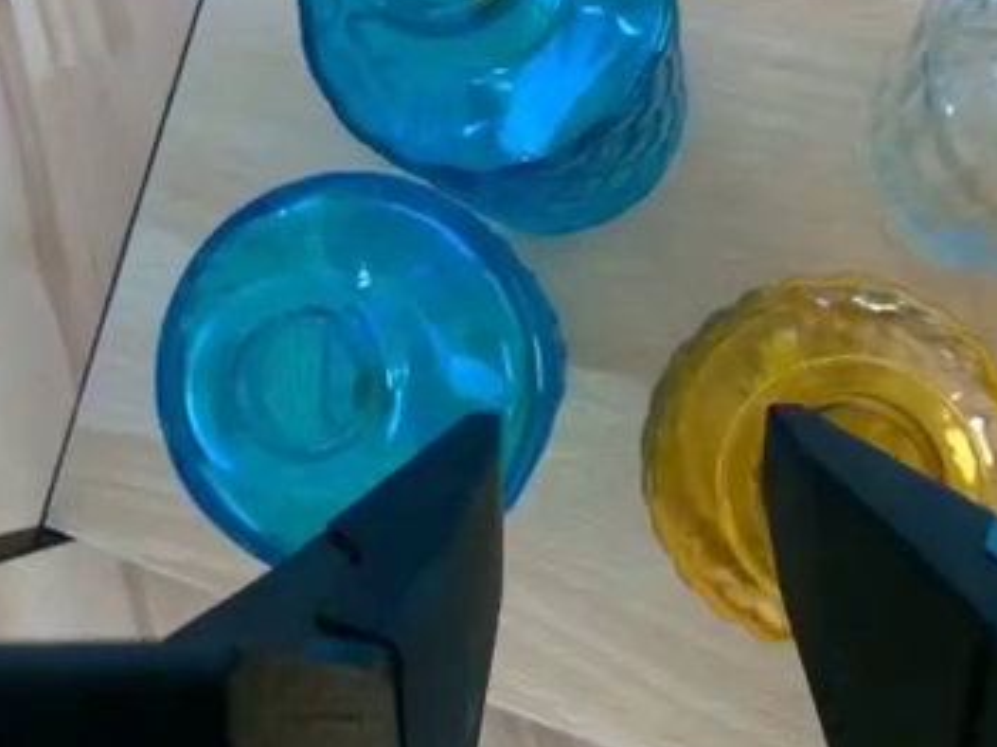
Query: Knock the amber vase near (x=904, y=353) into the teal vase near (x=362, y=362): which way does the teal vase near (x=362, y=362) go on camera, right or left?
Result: Left
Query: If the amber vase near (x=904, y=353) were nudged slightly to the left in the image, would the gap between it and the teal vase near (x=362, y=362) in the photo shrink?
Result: Yes
